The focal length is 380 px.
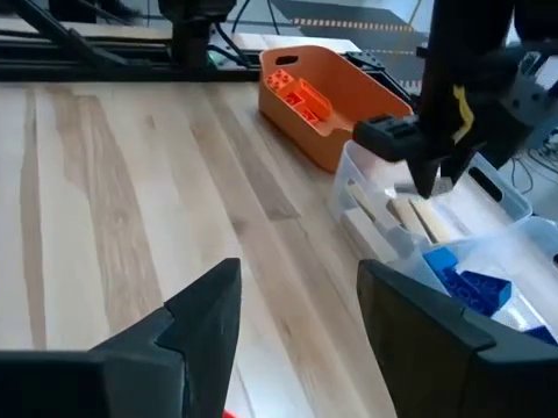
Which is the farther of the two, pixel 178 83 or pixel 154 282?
pixel 178 83

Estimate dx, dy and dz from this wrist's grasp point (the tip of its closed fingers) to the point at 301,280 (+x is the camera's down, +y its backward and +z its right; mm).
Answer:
(53, -270, 15)

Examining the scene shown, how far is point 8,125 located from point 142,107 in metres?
0.156

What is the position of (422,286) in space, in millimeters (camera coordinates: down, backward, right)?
(18, -87, 33)

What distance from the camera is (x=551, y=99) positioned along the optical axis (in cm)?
28.2

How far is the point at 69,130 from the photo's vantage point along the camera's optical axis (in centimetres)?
43.8

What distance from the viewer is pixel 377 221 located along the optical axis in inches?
17.25

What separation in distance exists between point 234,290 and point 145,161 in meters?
0.382

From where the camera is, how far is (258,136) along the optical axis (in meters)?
0.528

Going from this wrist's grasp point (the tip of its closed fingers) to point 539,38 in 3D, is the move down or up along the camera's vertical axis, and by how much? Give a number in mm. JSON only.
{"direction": "up", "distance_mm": 133}

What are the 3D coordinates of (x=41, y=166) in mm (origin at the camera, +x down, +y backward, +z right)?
(-45, -390, -252)

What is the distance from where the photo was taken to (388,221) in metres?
0.438

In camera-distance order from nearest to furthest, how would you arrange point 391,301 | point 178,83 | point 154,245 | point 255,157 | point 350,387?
1. point 391,301
2. point 350,387
3. point 154,245
4. point 255,157
5. point 178,83

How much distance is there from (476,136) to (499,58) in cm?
6.6

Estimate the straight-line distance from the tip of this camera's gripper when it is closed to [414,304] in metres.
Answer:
0.039

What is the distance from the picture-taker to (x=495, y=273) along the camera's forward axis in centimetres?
45.2

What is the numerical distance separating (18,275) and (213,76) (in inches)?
15.99

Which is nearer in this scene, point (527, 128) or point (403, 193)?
point (527, 128)

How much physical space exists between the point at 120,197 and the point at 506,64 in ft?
1.195

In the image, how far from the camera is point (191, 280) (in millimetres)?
346

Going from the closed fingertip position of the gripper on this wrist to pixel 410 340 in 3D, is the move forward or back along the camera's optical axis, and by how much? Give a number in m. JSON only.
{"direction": "back", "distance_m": 0.033}

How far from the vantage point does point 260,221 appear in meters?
0.420

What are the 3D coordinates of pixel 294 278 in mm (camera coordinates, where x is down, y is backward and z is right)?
(69, -378, 15)

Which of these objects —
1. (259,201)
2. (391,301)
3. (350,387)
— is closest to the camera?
(391,301)

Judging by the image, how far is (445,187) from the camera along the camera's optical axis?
15.27 inches

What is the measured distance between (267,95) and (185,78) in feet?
0.450

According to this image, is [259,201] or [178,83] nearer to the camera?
[259,201]
